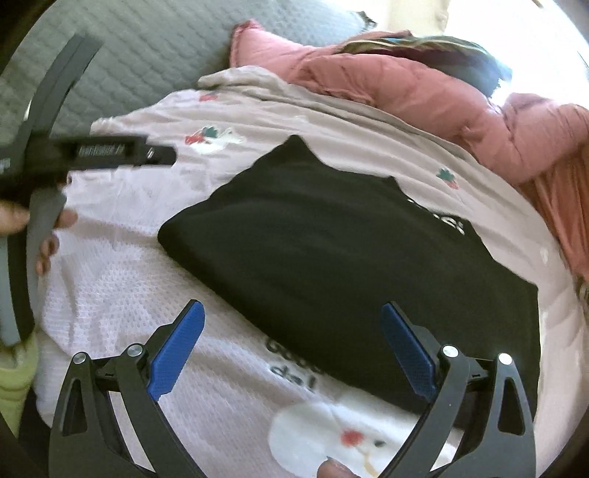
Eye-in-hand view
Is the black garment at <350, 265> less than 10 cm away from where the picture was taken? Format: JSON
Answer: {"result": false}
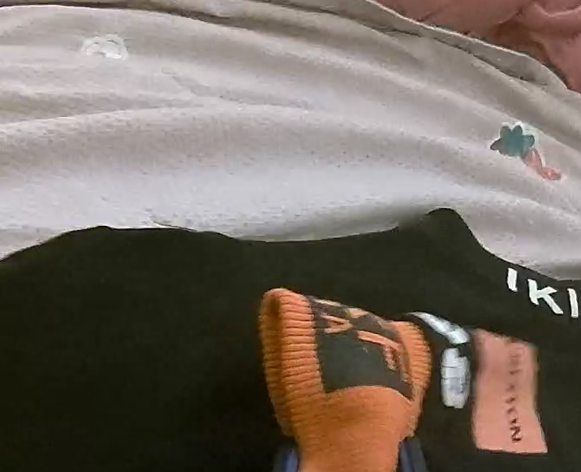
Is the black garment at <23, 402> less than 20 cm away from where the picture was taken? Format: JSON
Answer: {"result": true}
